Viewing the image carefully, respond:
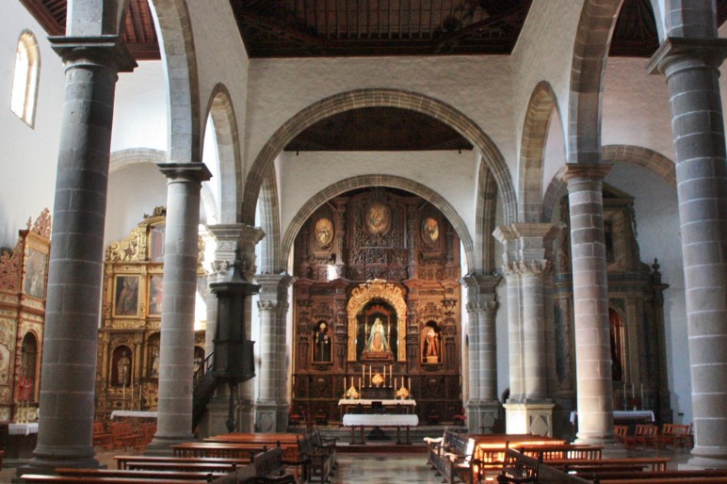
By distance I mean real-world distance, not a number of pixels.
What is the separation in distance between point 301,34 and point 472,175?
9455mm

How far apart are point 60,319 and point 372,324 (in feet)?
74.6

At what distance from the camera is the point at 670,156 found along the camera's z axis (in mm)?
18857

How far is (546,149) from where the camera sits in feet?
67.4

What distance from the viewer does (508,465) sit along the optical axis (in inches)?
377

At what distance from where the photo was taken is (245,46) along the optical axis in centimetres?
1859

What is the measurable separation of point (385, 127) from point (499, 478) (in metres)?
17.7

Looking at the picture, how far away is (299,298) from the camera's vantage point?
30.5m

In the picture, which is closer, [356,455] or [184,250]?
[184,250]

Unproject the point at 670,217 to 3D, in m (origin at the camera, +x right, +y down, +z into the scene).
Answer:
(9.67, -0.76, 25.74)

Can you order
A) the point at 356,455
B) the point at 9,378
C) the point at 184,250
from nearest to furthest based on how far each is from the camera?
1. the point at 184,250
2. the point at 9,378
3. the point at 356,455

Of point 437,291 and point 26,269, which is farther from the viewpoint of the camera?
point 437,291

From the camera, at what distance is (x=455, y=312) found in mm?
30248

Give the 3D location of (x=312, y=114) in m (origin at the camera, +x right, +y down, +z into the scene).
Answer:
(-1.20, -2.99, 19.10)

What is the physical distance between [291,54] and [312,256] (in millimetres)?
12914

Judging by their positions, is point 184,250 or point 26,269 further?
point 26,269

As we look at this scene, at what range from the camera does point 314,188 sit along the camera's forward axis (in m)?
26.0

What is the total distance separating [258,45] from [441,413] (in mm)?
15931

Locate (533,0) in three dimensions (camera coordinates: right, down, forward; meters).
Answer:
(3.42, -4.87, 16.42)

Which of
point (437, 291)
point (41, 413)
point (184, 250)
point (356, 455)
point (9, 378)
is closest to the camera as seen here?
point (41, 413)

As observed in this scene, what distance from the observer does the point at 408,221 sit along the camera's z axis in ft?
102

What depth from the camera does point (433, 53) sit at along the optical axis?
19.0 meters

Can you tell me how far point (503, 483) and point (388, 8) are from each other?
499 inches
